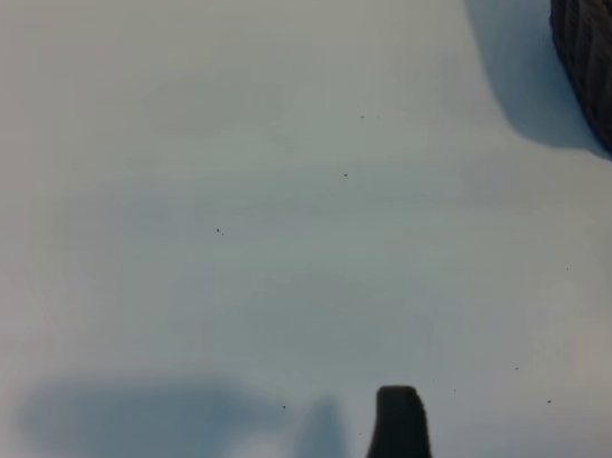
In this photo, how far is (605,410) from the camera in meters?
0.290

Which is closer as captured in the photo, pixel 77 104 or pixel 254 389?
pixel 254 389

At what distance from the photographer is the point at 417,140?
37.5 cm

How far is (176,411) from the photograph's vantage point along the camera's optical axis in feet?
0.965

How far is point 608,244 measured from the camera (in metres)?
0.335

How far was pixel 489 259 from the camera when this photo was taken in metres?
0.332

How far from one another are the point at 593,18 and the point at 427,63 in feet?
0.372

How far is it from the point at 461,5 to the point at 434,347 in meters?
0.270

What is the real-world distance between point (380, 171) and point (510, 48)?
0.475ft

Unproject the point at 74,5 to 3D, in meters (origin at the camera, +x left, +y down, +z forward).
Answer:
(0.173, -0.168, 0.444)

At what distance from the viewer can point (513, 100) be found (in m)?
0.390

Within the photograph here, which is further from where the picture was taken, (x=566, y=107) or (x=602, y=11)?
(x=566, y=107)

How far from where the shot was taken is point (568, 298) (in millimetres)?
319

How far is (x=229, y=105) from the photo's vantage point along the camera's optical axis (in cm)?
39.2

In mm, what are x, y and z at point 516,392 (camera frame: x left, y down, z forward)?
(-107, 83, 295)

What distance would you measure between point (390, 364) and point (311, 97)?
189 mm

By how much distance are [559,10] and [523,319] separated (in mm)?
213

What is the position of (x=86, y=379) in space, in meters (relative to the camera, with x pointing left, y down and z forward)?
(0.112, 0.077, 0.303)

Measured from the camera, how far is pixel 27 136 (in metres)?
0.382

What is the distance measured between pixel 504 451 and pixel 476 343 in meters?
0.054
